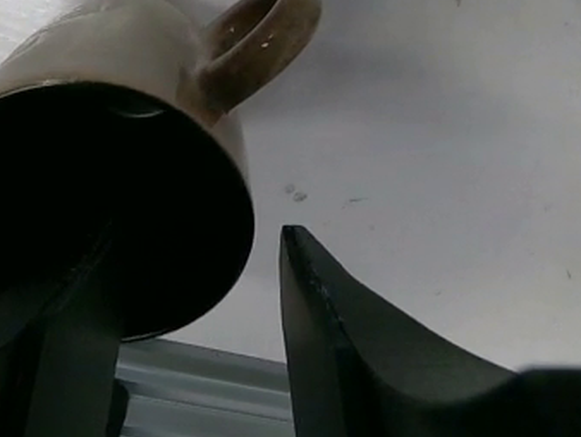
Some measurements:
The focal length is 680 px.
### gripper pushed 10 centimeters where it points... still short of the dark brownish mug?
no

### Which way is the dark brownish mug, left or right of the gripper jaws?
left

